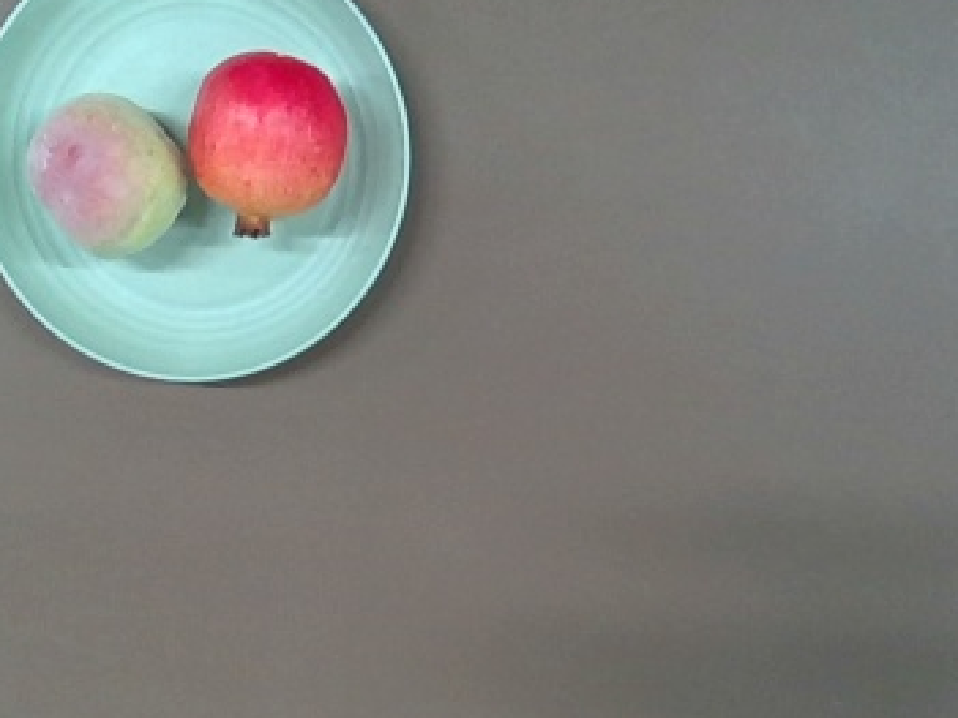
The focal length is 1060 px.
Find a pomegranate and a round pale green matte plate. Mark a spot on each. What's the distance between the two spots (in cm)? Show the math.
Pomegranate: at (271, 116), depth: about 47.6 cm
Round pale green matte plate: at (132, 20), depth: about 54.1 cm
Gap in the image plane: about 10.0 cm
Depth gap = 54.1 - 47.6 = 6.5 cm
Total distance = sqrt(gap in the image plane^2 + depth gap^2) = sqrt(10.0^2 + 6.5^2) = 11.9 cm
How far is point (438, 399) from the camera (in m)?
0.56
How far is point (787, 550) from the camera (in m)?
0.55
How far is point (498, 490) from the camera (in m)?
0.56
